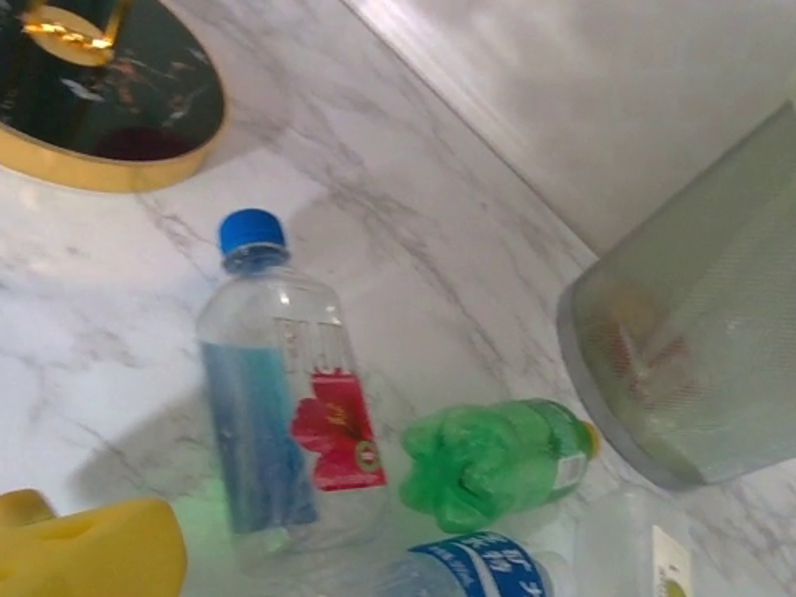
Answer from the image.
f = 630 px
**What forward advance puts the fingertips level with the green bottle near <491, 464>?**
About 6.3 inches.

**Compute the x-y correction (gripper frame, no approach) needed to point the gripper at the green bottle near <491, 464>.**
Left by 0.1 inches, down by 4.8 inches.

